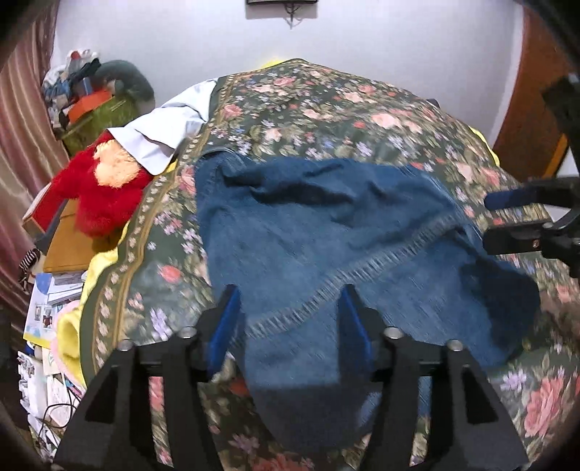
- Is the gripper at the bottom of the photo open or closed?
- It is open.
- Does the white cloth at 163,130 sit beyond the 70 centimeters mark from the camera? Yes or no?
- No.
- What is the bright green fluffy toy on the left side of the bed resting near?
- The fluffy toy is red, not green, and it rests near a white cloth.
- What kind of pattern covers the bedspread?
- The bedspread is covered in a floral pattern with leaves.
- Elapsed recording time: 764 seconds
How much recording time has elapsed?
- The elapsed recording time is 764 seconds.
